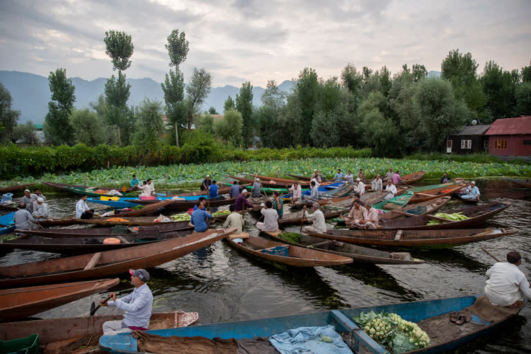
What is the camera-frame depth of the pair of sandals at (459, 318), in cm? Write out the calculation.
Opposite edges: (449, 315), (470, 321)
Actual size across the view: about 39.0 cm
Size in pixels = sqrt((470 - 449)^2 + (321 - 315)^2) = 22 px
Focal length: about 310 px
Depth = focal length * actual size / size in pixels = 310 * 39.0 / 22 = 549.5 cm
